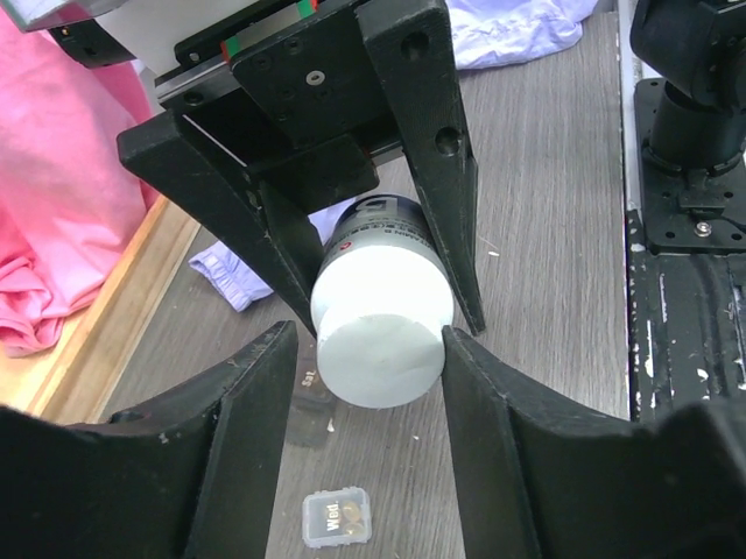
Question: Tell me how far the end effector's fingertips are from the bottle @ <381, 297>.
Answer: 2cm.

